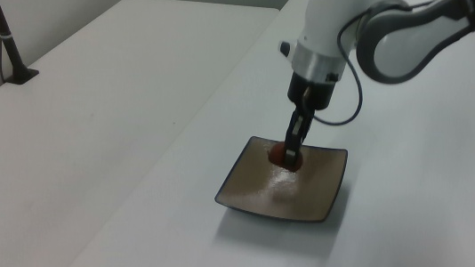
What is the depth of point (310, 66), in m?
0.862
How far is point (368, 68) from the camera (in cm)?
78.1
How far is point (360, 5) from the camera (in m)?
0.822
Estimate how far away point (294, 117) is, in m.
0.912
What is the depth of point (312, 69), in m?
0.863
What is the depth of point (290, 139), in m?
0.918
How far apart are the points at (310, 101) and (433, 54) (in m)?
0.218
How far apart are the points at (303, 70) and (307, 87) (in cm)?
3.3
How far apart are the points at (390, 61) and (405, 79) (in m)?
0.047
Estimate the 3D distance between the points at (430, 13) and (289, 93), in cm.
27.4
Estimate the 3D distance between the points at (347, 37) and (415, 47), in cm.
13.2
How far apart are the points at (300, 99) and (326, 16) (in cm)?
14.8
